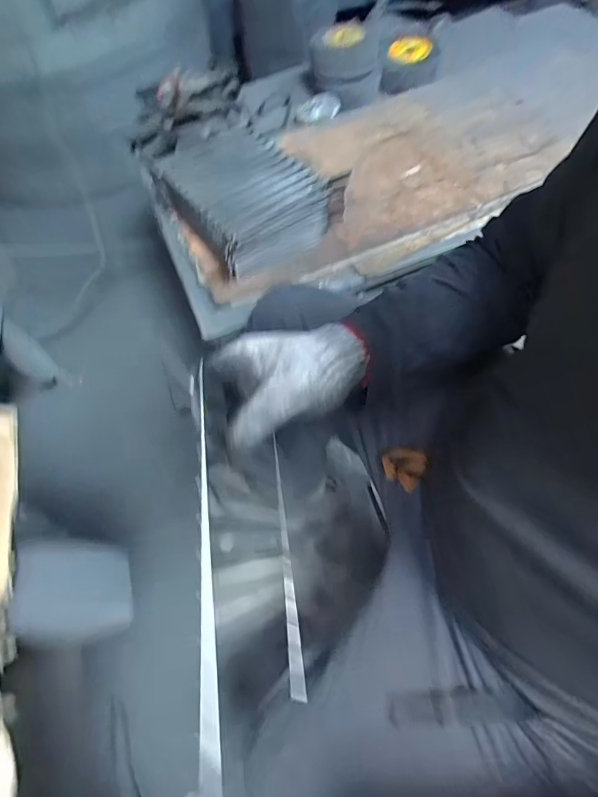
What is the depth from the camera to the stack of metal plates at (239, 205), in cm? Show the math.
Edges: (192, 143), (289, 261)
Real span across the view ≈ 25.8 cm
Span in the image = √((289 - 192)² + (261 - 143)²) = 153 px
Focal length ≈ 420 px
Depth = focal length · real span / span in the image = 420 · 25.8 / 153 = 70.8 cm
